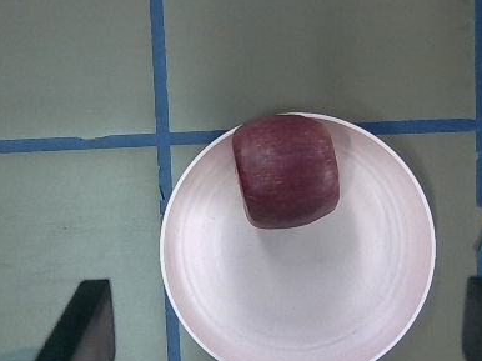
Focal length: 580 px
1. Give the along-axis distance from the fingertip plane to the plate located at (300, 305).
Options: 527 mm | 135 mm | 68 mm | 266 mm
266 mm
2. how far sideways is the plate from the tool tip
Options: right by 25 mm | left by 25 mm
right by 25 mm
3. The apple: how far in front of the fingers, along the direction the hand points?
Options: 581 mm | 348 mm | 208 mm
208 mm
